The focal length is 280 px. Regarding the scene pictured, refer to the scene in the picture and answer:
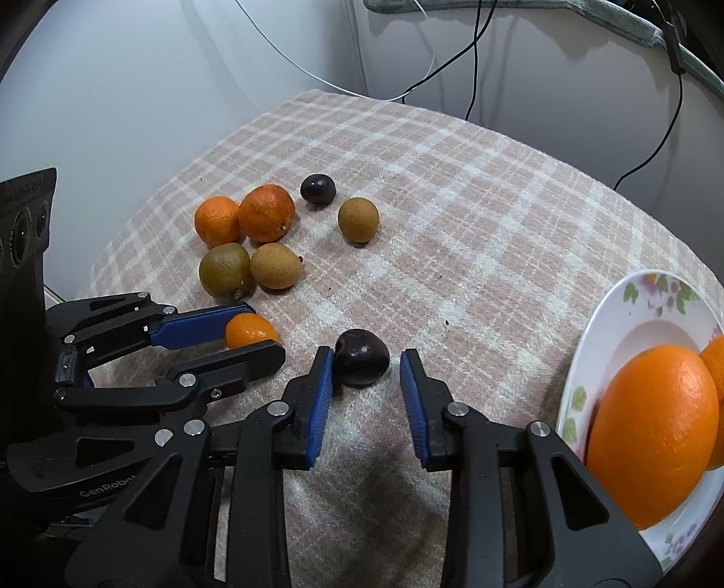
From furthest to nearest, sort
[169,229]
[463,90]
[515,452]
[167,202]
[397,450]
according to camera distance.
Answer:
[463,90] > [167,202] > [169,229] > [397,450] > [515,452]

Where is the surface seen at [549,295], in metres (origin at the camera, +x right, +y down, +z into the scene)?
(0.103, 0.006, 0.131)

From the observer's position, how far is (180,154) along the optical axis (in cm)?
27.2

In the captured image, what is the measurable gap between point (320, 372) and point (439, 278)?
8.3 centimetres

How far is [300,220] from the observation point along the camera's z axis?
0.616ft

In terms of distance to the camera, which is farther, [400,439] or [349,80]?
[349,80]

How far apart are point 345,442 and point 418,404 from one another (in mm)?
46

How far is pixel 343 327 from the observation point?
0.140m

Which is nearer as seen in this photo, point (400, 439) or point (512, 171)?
point (400, 439)

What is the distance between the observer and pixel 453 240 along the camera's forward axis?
159mm

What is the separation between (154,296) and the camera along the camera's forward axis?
0.560ft

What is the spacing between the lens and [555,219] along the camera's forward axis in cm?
15.6

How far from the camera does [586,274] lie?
132mm

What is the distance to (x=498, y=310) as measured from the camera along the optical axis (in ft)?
0.433

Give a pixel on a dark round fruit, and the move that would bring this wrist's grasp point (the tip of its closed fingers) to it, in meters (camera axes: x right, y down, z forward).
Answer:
[362,357], offset (-0.002, -0.008, -0.019)

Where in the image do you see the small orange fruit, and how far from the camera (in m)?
[251,329], 0.123 m

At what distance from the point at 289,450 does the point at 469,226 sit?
0.504ft

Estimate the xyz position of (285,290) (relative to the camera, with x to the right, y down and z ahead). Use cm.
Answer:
(-4.5, 0.3, 15.7)

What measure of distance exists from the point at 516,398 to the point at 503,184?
0.150 m

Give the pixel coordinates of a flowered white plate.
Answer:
(634,308)
